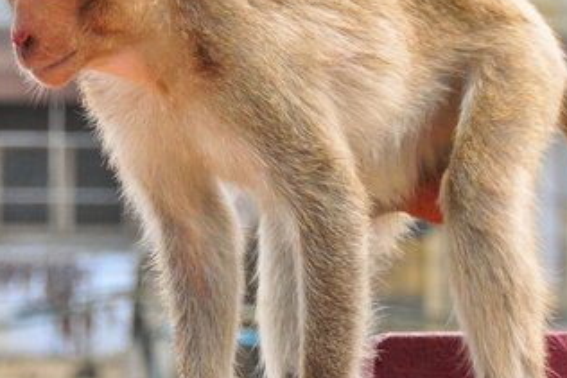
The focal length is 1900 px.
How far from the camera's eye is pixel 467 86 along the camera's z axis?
413 centimetres

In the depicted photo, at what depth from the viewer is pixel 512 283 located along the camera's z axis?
12.8 ft

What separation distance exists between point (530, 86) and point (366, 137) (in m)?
0.39

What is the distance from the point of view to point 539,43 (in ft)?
13.9

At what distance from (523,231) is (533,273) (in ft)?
0.30

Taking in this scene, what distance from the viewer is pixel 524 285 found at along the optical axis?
3942 mm

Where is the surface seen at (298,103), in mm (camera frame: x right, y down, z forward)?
(30, -170, 3756)

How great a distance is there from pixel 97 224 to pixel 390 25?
16798 mm

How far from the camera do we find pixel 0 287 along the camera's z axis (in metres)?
19.8

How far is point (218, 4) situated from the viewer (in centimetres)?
376

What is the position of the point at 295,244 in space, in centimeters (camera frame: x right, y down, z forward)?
(2, 11, 375)

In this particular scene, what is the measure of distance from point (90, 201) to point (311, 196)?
17.1 meters

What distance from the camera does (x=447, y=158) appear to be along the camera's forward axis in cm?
420

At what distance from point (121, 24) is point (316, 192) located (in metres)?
0.50

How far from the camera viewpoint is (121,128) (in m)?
3.98

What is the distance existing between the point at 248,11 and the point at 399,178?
2.04 ft

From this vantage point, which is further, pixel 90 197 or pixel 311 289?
pixel 90 197

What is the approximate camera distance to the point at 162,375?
19416mm

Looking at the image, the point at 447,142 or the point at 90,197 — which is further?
the point at 90,197

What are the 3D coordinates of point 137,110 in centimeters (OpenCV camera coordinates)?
(-30, -16, 391)

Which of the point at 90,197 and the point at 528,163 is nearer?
the point at 528,163
